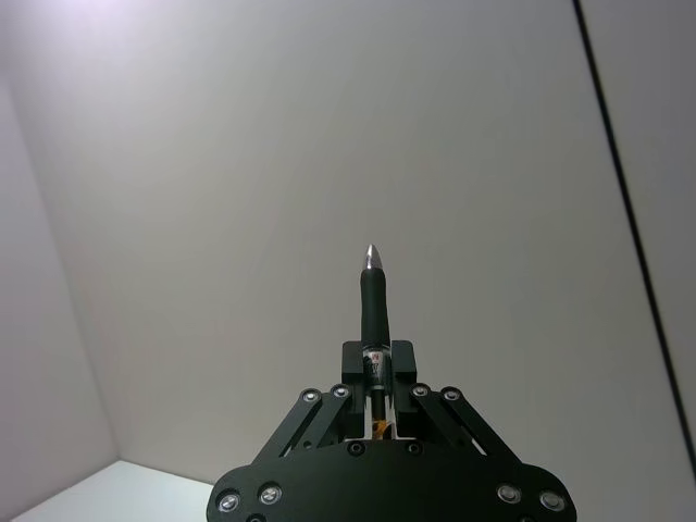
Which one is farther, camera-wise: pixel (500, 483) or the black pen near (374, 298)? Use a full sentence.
Of the pair pixel (500, 483) and the black pen near (374, 298), the one farther out is the black pen near (374, 298).
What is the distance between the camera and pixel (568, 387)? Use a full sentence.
From the look of it, pixel (568, 387) is 32.4cm from the camera.
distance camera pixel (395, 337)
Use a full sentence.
The depth of pixel (395, 337) is 40.9cm.
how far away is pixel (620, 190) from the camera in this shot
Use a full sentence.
The photo places pixel (620, 190) at a depth of 28.0cm.
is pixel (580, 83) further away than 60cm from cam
no
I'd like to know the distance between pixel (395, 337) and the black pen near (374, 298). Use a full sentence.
The vector from pixel (395, 337) to the black pen near (374, 298) has a length of 23.8cm.
